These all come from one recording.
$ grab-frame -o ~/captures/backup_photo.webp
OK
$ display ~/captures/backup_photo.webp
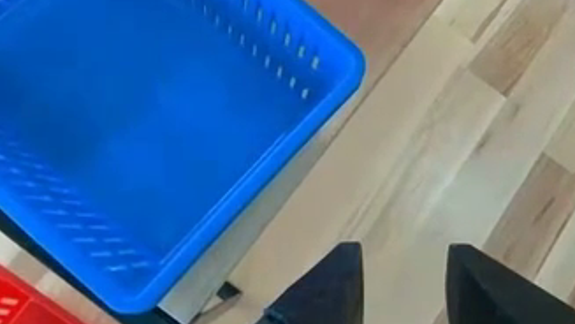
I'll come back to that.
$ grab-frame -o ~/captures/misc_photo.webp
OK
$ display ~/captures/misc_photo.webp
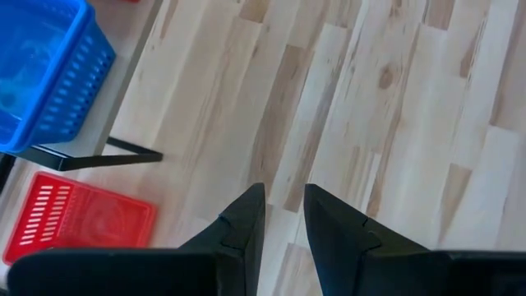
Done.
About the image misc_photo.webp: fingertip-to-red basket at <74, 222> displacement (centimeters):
27.4 to the left, then 16.3 down, then 21.1 forward
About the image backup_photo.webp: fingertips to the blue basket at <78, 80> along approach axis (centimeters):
13.7
